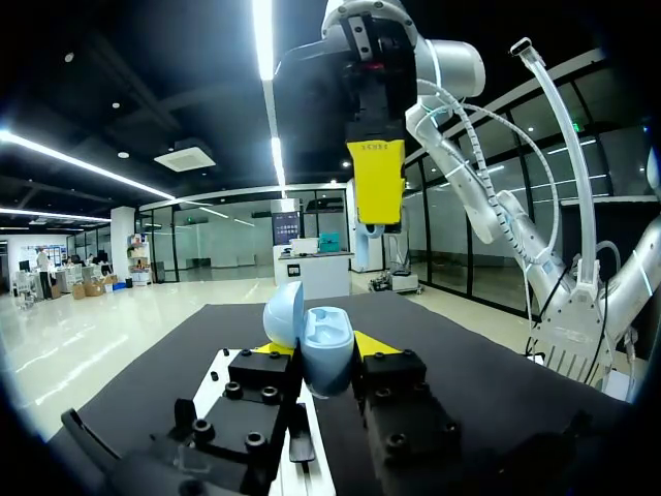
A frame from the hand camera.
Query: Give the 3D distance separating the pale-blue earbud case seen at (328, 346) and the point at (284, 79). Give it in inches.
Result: Approx. 111.1 inches
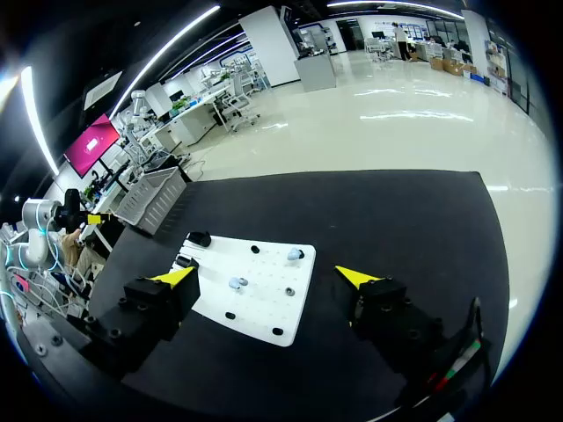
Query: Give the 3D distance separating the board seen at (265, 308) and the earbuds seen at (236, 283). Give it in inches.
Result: Approx. 2.2 inches
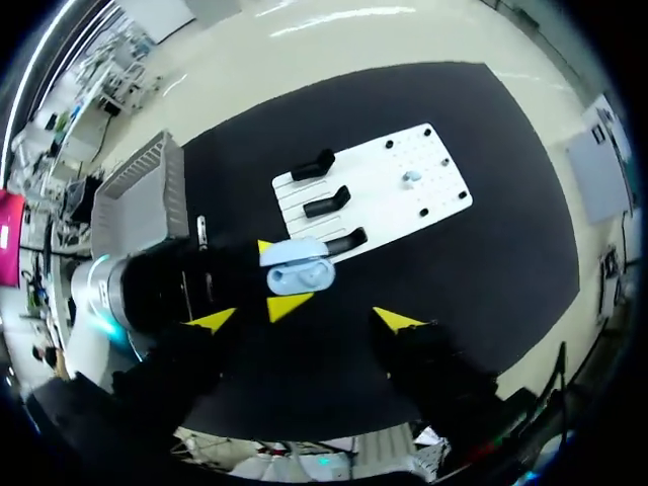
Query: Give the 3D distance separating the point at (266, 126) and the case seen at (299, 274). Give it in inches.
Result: Approx. 12.7 inches
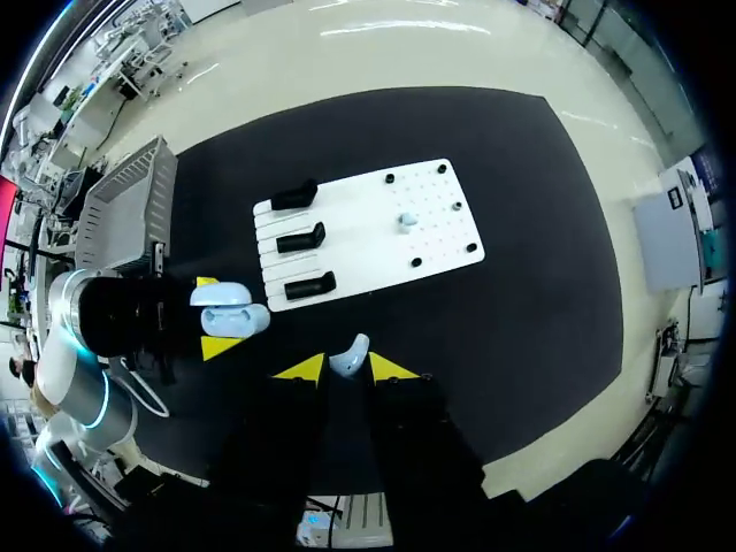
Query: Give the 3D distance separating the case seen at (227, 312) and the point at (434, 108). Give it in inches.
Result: Approx. 16.9 inches
